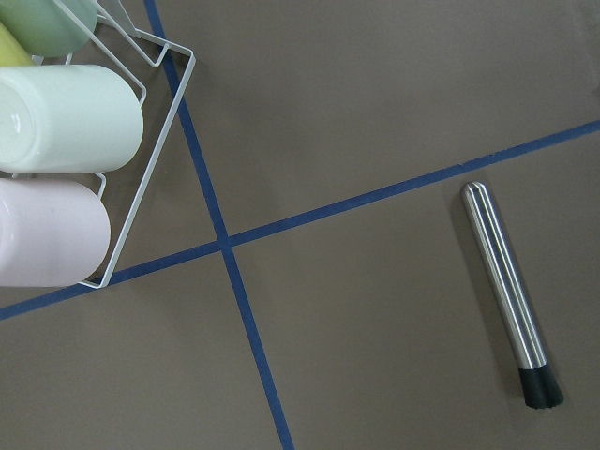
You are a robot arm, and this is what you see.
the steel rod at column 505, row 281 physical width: 2.8 cm
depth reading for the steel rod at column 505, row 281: 39.8 cm
